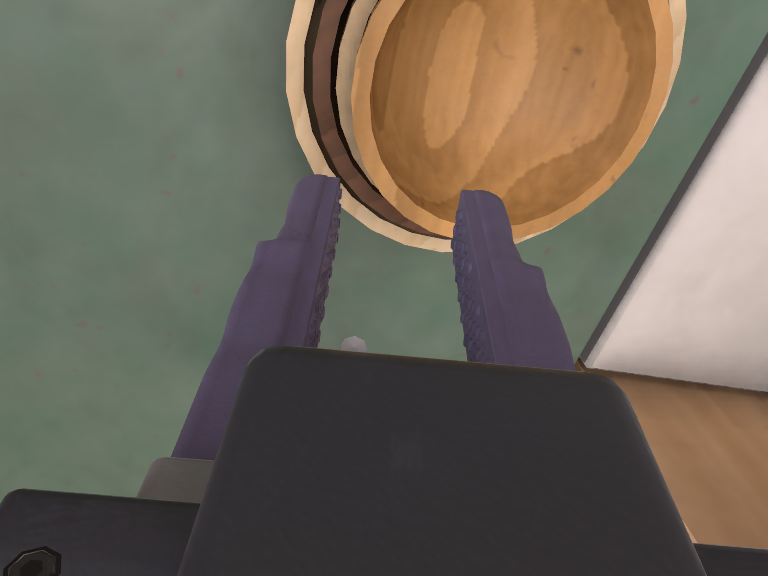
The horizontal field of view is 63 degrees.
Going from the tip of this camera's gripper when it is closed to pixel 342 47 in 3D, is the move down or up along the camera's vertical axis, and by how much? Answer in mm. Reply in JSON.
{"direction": "up", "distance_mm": 71}

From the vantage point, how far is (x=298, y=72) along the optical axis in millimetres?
252

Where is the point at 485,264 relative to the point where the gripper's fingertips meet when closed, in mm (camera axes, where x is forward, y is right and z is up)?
(-37, 17, -15)

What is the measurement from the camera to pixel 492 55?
0.896 feet

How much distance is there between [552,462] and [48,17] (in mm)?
314

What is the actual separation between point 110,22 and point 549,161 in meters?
0.209

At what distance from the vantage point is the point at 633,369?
1.550 feet

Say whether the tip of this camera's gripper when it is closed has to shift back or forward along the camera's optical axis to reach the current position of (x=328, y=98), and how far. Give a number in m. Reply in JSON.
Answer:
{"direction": "forward", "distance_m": 0.085}

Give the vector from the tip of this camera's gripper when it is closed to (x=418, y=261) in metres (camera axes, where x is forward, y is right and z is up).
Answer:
(0.217, 0.017, -0.004)

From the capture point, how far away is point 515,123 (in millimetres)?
290

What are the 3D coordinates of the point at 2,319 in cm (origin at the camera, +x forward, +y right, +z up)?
(35.7, -21.7, -1.8)

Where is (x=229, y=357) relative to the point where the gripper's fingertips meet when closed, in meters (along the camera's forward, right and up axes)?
(-0.070, -0.028, -0.031)

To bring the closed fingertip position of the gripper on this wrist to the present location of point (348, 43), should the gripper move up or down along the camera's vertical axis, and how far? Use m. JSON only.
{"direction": "up", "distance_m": 0.072}

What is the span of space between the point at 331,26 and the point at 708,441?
0.376 meters

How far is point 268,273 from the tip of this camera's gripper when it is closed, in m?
0.057

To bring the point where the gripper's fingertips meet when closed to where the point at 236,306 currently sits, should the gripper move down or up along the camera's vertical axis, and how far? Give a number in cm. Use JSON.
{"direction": "down", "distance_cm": 2.3}

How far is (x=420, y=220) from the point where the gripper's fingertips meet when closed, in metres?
0.101

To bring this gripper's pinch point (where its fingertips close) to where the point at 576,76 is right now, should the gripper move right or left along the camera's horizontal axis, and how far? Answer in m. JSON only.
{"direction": "right", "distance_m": 0.081}

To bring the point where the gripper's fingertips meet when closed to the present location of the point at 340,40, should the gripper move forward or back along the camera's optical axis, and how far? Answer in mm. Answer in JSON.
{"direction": "forward", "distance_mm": 94}

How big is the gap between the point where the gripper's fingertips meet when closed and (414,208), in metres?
0.098
